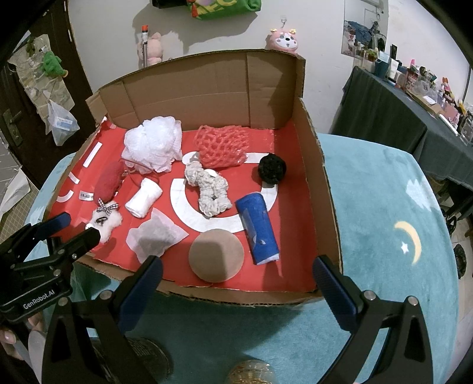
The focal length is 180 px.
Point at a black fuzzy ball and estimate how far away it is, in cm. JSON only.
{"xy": [271, 167], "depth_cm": 20.5}
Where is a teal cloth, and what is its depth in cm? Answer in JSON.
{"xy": [204, 338], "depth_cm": 13.4}
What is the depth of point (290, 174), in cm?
21.5
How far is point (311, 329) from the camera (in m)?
0.130
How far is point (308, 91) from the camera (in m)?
0.880
